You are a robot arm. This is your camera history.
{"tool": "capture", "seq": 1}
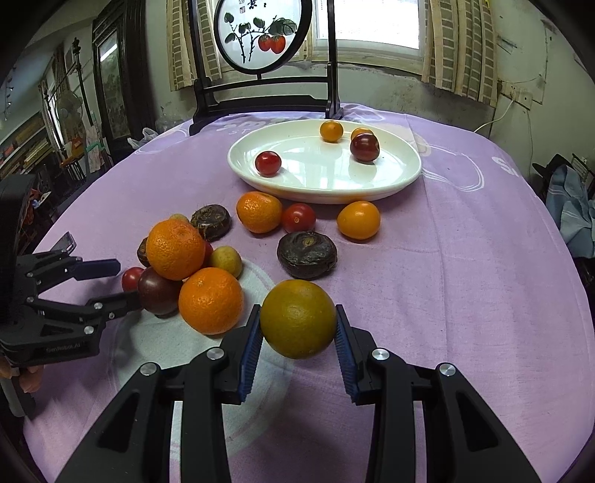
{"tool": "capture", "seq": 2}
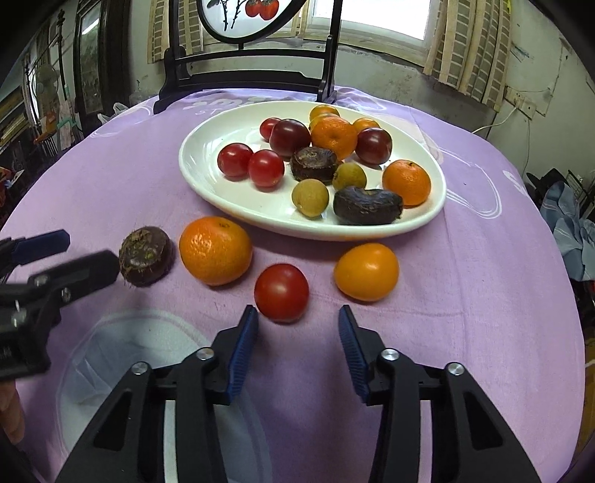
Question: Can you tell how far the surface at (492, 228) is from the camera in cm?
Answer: The distance from the camera to the surface at (492, 228) is 18.3 centimetres.

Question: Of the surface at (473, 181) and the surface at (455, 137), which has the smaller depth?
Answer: Looking at the surface at (473, 181) and the surface at (455, 137), the camera sits closer to the surface at (473, 181).

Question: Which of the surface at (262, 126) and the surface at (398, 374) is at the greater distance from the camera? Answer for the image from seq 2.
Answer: From the camera's viewpoint, the farther of the surface at (262, 126) and the surface at (398, 374) is the surface at (262, 126).

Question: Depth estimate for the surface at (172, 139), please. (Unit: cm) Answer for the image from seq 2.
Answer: From the look of it, the surface at (172, 139) is 24.7 centimetres from the camera.

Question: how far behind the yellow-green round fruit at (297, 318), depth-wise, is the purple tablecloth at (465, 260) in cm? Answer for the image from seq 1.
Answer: With the yellow-green round fruit at (297, 318) set to zero depth, the purple tablecloth at (465, 260) sits at 7.9 centimetres.

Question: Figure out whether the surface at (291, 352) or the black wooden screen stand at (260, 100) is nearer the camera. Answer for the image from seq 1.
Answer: Between the black wooden screen stand at (260, 100) and the surface at (291, 352), the one that comes first in depth is the surface at (291, 352).

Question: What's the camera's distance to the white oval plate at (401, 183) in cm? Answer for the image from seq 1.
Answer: From the lens, the white oval plate at (401, 183) is about 20.2 centimetres away.

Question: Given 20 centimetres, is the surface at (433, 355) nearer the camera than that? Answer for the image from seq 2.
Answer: yes

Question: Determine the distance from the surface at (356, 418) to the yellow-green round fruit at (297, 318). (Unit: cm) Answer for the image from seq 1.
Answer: The surface at (356, 418) and the yellow-green round fruit at (297, 318) sit about 7.8 centimetres from each other.

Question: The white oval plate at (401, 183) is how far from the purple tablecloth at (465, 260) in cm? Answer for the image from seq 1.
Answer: In the real scene, the purple tablecloth at (465, 260) and the white oval plate at (401, 183) are separated by 9.8 centimetres, point to point.

